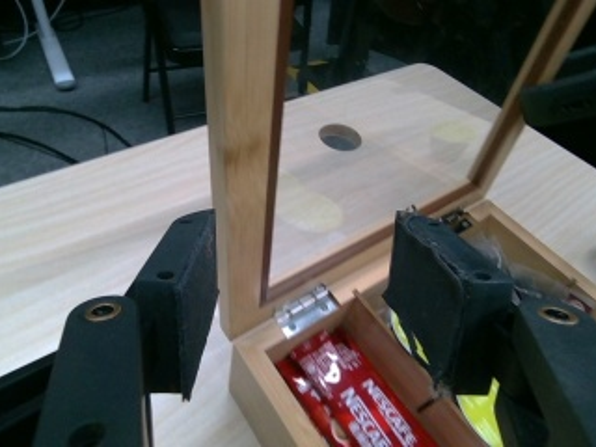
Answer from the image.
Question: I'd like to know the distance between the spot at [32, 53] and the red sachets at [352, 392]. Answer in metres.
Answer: about 1.914 metres

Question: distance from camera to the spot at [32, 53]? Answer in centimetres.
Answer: about 156.8 centimetres

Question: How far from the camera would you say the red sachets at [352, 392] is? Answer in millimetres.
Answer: about 224 millimetres

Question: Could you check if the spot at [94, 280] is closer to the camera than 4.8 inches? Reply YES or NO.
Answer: NO

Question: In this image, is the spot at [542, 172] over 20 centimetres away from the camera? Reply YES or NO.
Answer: YES

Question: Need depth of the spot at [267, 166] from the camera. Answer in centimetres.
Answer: about 15.0 centimetres

